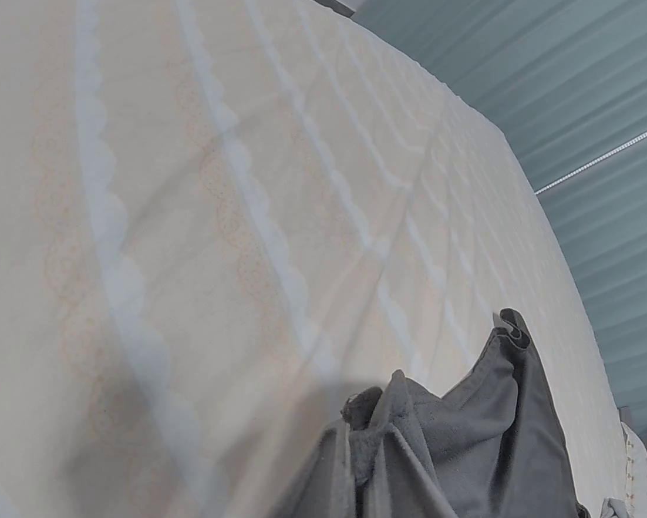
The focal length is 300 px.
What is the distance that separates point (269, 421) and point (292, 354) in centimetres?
3.3

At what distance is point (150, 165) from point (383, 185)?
0.180 meters

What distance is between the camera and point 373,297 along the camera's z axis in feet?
0.626

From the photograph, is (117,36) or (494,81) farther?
(494,81)

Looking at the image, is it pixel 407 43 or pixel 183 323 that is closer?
pixel 183 323

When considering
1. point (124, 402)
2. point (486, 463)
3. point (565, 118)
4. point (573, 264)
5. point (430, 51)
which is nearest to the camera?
point (124, 402)

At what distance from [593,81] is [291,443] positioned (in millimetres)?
1749

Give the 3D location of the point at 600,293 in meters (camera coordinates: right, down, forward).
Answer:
(1.351, 0.164, 1.125)

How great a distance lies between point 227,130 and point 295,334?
123mm

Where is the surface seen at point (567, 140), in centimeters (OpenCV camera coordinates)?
(113.5, -57.9, 111.5)

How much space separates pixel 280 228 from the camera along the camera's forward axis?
0.549ft

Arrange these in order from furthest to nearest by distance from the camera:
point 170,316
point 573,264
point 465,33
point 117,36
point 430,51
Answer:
point 430,51
point 465,33
point 573,264
point 117,36
point 170,316

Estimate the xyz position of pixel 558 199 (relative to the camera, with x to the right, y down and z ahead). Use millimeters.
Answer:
(1125, -301, 1206)

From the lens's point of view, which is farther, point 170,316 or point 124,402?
point 170,316

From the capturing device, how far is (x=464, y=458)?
175mm

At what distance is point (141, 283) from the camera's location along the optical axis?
113 millimetres

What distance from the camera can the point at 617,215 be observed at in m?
1.016

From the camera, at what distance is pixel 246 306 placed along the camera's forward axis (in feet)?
0.453

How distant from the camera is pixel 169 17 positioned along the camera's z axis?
0.175 metres

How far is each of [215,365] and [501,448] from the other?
0.829 feet

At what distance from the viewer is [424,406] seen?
6.44 inches

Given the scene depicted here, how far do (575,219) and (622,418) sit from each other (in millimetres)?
1146

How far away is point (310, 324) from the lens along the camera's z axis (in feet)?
0.507
